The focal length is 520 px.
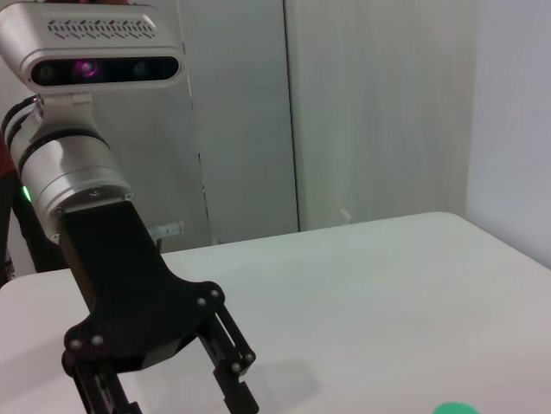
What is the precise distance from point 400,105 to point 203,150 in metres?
1.04

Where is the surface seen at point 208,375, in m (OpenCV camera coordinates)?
(-0.059, 0.148, 0.463)

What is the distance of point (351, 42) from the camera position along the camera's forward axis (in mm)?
1400

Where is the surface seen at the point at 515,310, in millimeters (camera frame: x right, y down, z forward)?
(247, 106, 539)

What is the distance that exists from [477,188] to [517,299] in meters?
0.22

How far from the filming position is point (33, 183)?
0.34 metres

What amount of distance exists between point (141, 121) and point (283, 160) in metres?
0.57

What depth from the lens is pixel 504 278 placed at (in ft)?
1.98

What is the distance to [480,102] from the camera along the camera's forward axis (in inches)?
27.80

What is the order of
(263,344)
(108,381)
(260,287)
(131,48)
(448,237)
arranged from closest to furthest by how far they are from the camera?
(108,381)
(131,48)
(263,344)
(260,287)
(448,237)

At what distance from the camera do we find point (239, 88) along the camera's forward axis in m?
1.98

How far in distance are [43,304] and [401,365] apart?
1.284 feet

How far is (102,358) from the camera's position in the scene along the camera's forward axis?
0.27 meters

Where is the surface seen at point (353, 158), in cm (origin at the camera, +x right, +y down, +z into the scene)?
(22.5, -13.9, 150.9)

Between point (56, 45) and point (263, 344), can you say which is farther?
point (263, 344)

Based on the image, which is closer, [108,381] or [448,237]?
[108,381]

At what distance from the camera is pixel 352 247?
27.47 inches

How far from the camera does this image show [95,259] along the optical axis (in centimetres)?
30.6

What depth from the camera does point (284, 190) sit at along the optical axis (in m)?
2.14

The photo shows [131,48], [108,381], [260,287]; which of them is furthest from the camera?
[260,287]

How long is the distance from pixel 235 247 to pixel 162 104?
56.28 inches

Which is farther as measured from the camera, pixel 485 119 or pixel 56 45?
pixel 485 119

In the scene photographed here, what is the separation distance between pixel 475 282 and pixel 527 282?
0.185ft
